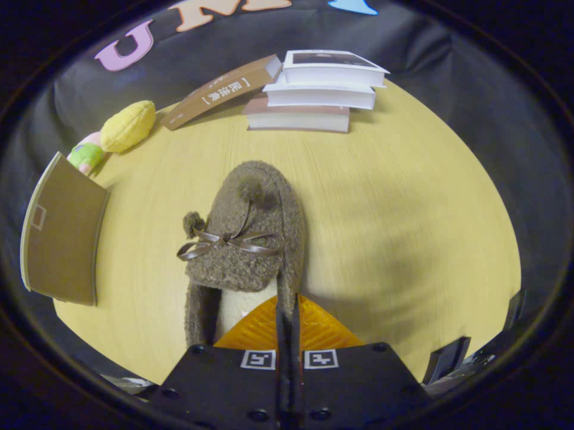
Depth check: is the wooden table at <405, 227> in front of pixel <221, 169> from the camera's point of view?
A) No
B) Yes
B) Yes
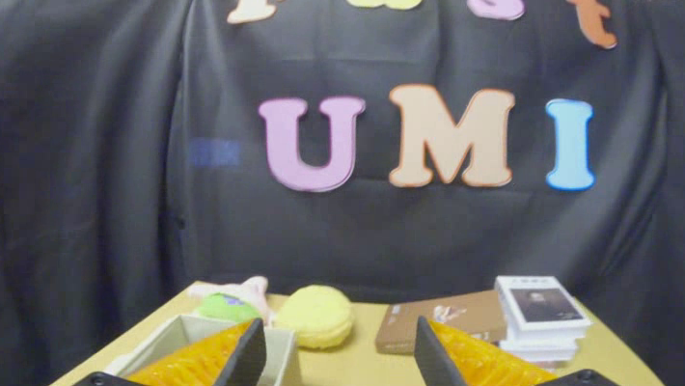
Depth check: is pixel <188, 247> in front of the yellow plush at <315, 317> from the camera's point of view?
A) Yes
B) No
B) No
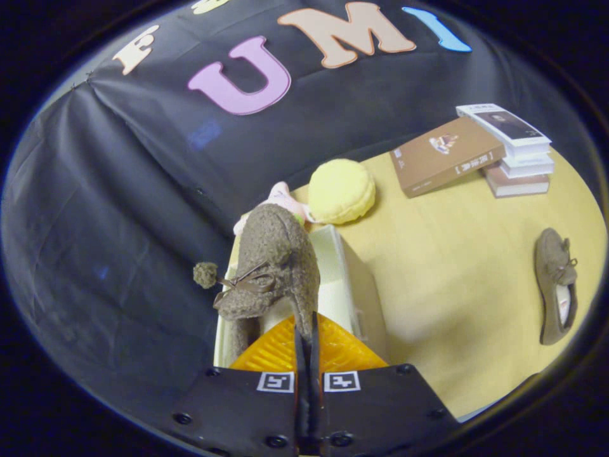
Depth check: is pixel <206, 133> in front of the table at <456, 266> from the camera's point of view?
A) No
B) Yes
A) No
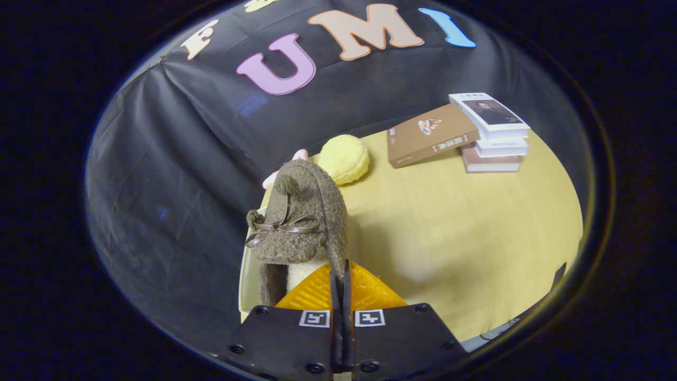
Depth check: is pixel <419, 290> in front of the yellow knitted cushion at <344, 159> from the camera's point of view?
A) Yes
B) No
A) Yes
